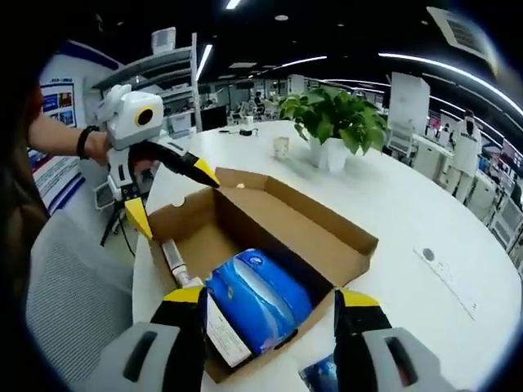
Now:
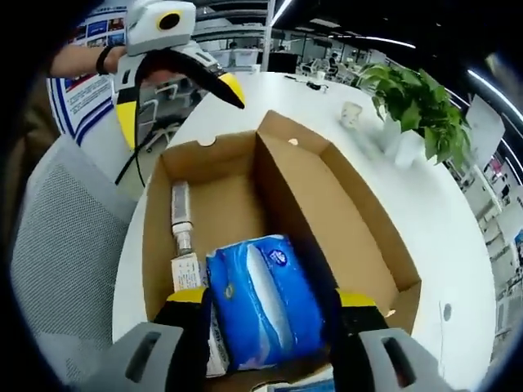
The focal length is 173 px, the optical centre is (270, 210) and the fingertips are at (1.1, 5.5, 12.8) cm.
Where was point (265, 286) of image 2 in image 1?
[254, 279]
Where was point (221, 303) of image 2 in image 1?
[226, 304]
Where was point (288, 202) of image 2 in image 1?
[251, 228]
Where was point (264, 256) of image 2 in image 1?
[246, 262]
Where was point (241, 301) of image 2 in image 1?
[241, 296]
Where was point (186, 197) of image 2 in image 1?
[175, 248]
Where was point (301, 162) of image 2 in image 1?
[253, 199]
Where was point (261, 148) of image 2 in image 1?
[219, 197]
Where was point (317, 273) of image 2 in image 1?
[286, 259]
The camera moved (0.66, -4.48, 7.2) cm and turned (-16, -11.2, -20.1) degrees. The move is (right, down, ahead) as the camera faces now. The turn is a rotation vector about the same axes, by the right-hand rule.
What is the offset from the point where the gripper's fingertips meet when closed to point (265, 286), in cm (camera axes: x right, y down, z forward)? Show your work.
In image 1: (254, 279)
Lens distortion: small
Without the rotation = (254, 279) rotated by (16, 11.2, 20.1) degrees = (274, 225)
Shift in y = 225 − 286 = -61 px
Pixels from centre = 225 − 210 = 15 px
Depth = (focal length × move down − pixels from centre × move ahead) ÷ shift = (173 × (-4.48) − 15 × 7.2) ÷ (-61) = (-775.04 − 108) ÷ (-61) = -883.04 ÷ (-61) = 14.5 cm
Right of the camera ≈ -0.4 cm
Down from the camera ≈ 6.8 cm
Offset = (right, down, depth) − fingertips = (-0.4, 6.8, 14.5) − (1.1, 5.5, 12.8) = (-1.5, 1.3, 1.7) cm
Would the fingertips close on that exact spot? no
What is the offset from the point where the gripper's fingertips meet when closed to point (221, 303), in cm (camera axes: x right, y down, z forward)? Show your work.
In image 1: (226, 304)
Lens distortion: noticeable, but triangulation still works here
Without the rotation = (226, 304) rotated by (16, 11.2, 20.1) degrees = (245, 235)
Shift in y = 235 − 303 = -68 px
Pixels from centre = 235 − 210 = 25 px
Depth = (focal length × move down − pixels from centre × move ahead) ÷ shift = (173 × (-4.48) − 25 × 7.2) ÷ (-68) = (-775.04 − 180) ÷ (-68) = -955.04 ÷ (-68) = 14.0 cm
Right of the camera ≈ -4.6 cm
Down from the camera ≈ 8.6 cm
Offset = (right, down, depth) − fingertips = (-4.6, 8.6, 14.0) − (1.1, 5.5, 12.8) = (-5.7, 3.1, 1.2) cm
Would the fingertips close on that exact spot? no
